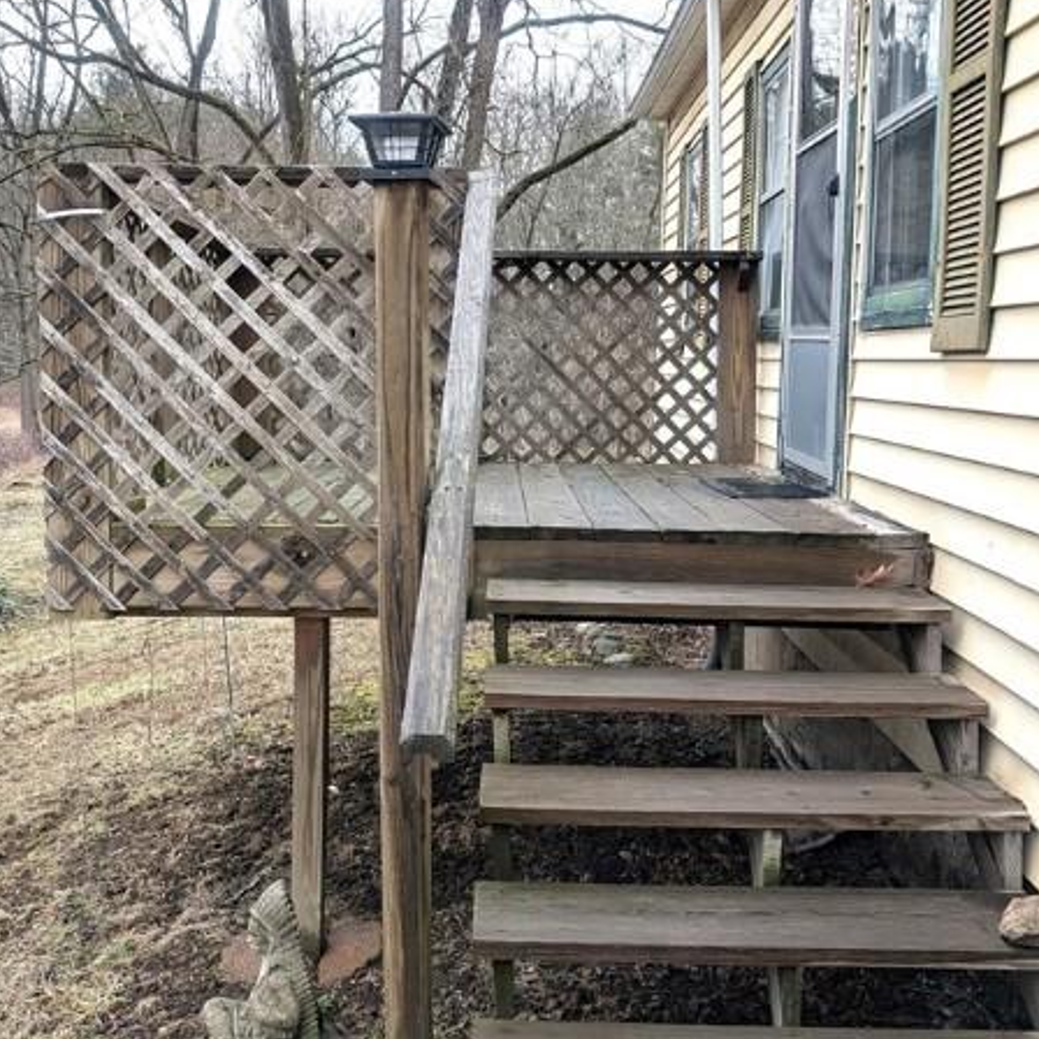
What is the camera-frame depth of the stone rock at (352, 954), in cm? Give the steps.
Opposite edges: (346, 917), (346, 982)
Physical size across the view ≈ 20.2 cm
Size in the image = 982 - 917 = 65 px
Focal length ≈ 1140 px
Depth = focal length * physical size / size in the image = 1140 * 20.2 / 65 = 354.3 cm
